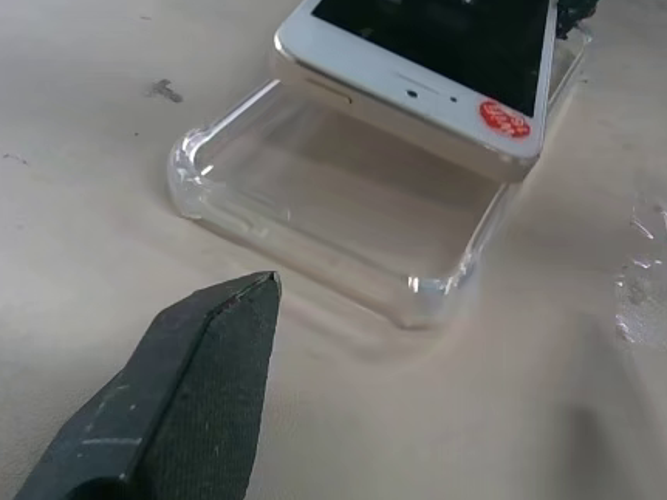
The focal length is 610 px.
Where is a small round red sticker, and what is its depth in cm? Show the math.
Position in the image: (506, 123)
Edges: (479, 106), (526, 136)
Size in pixels = √((526 - 479)² + (136 - 106)²) = 56 px
Physical size ≈ 1.1 cm
Depth = focal length × physical size / size in pixels = 610 × 1.1 / 56 = 12.0 cm
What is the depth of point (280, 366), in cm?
10.1
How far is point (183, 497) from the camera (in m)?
0.06
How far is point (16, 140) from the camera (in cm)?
11.2
